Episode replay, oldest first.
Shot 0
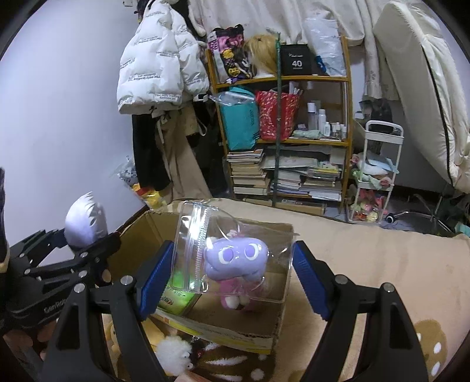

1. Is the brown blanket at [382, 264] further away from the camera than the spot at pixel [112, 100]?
no
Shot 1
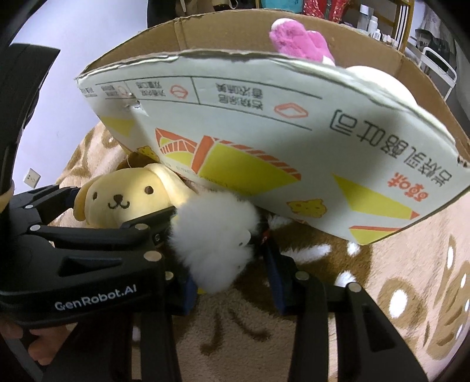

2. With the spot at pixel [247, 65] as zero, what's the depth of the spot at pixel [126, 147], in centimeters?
10.4cm
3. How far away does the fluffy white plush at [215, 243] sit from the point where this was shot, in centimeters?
8.0cm
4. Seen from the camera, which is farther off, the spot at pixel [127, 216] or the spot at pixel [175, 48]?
the spot at pixel [175, 48]
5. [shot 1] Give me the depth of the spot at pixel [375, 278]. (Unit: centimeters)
10.4cm
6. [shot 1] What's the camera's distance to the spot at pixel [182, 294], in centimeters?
6.7cm
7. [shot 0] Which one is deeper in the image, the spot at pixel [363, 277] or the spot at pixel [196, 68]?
the spot at pixel [196, 68]
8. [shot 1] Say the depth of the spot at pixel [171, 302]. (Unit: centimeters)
6.2cm
